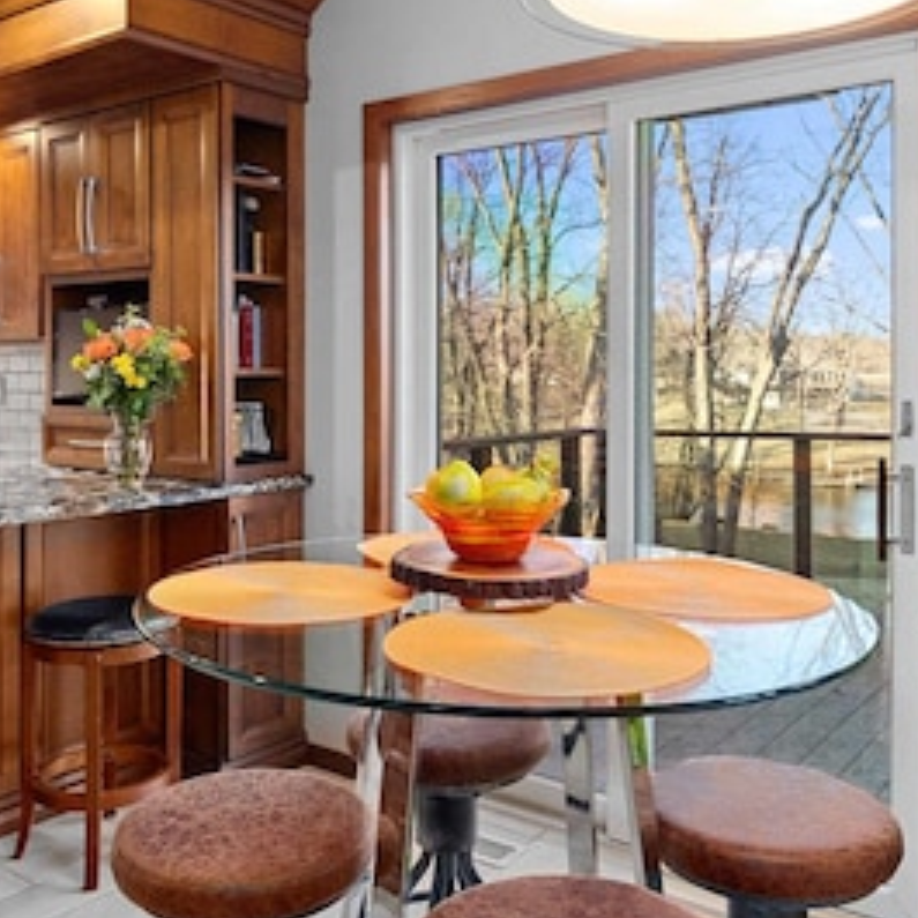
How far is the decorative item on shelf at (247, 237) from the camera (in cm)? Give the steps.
Opposite edges: (249, 190), (249, 275)
Actual span ≈ 28.6 cm
Apparent span = 275 − 190 = 85 px
Focal length ≈ 1080 px
Depth = focal length × actual span / apparent span = 1080 × 28.6 / 85 = 363.4 cm
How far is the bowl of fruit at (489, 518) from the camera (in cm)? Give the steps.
Opposite edges: (412, 498), (566, 498)
Actual span ≈ 26.7 cm
Apparent span = 566 − 412 = 154 px
Depth = focal length × actual span / apparent span = 1080 × 26.7 / 154 = 187.2 cm
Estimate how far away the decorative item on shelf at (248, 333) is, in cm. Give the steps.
Opposite edges: (249, 296), (249, 373)
Actual span ≈ 26.0 cm
Apparent span = 373 − 296 = 77 px
Depth = focal length × actual span / apparent span = 1080 × 26.0 / 77 = 364.7 cm
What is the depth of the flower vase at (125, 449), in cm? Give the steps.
Opposite edges: (130, 422), (130, 488)
Actual span ≈ 20.7 cm
Apparent span = 488 − 422 = 66 px
Depth = focal length × actual span / apparent span = 1080 × 20.7 / 66 = 338.7 cm
